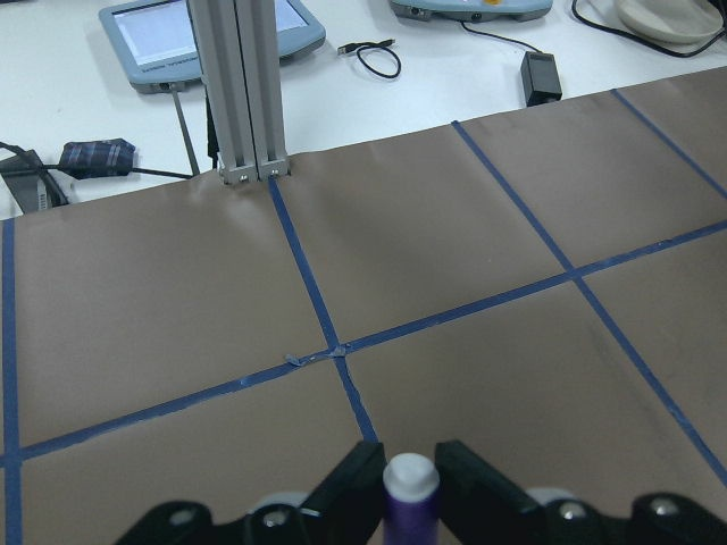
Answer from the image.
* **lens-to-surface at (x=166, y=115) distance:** 695 millimeters
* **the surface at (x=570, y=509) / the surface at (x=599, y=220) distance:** 515 millimeters
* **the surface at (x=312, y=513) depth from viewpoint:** 98 millimeters
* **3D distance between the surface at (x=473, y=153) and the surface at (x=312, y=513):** 549 millimeters
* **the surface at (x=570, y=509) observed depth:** 93 millimeters
